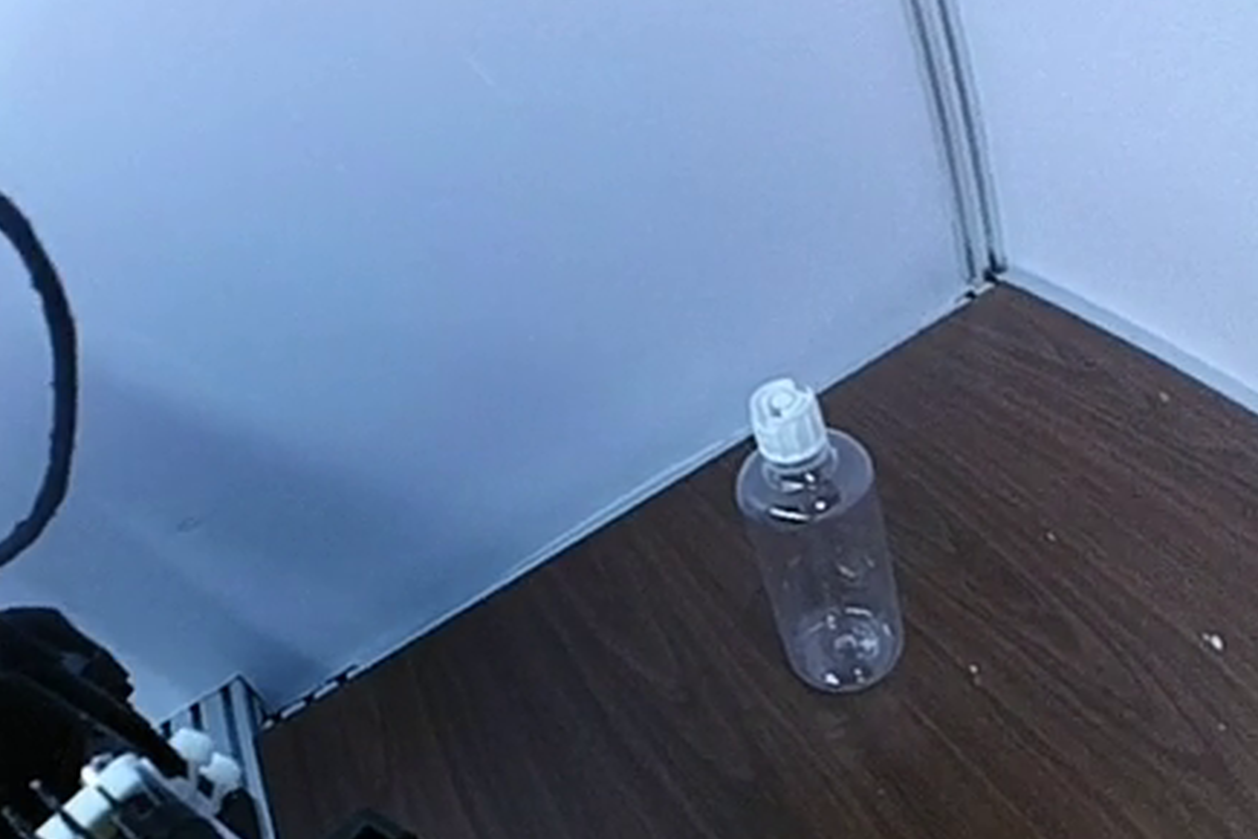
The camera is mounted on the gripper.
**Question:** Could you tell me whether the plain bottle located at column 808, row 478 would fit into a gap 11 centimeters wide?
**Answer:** Yep.

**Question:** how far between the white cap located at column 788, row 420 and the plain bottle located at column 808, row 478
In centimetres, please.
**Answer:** 3.2

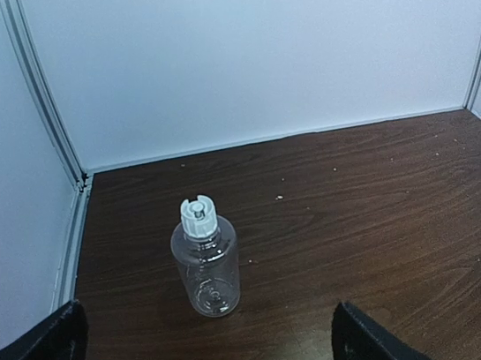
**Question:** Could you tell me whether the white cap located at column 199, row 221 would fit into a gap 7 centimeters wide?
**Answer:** Yep.

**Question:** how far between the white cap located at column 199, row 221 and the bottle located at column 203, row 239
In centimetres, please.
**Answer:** 2.1

